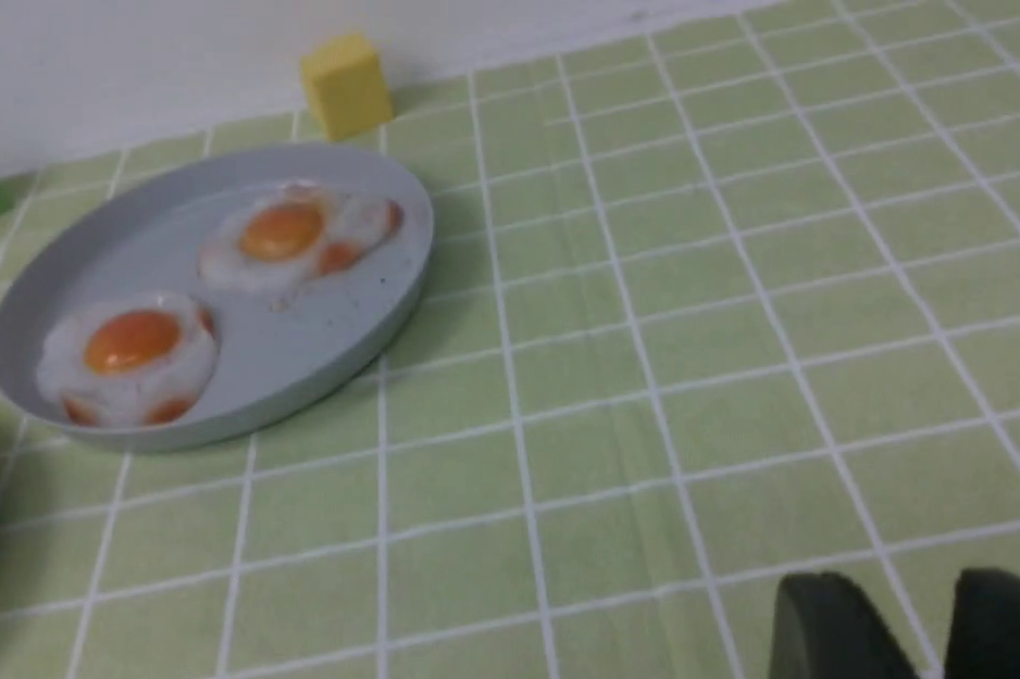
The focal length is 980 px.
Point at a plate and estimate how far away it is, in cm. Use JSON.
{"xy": [296, 349], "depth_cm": 38.6}
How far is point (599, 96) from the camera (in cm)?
49.1
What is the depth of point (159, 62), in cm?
52.5
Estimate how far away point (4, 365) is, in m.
0.391
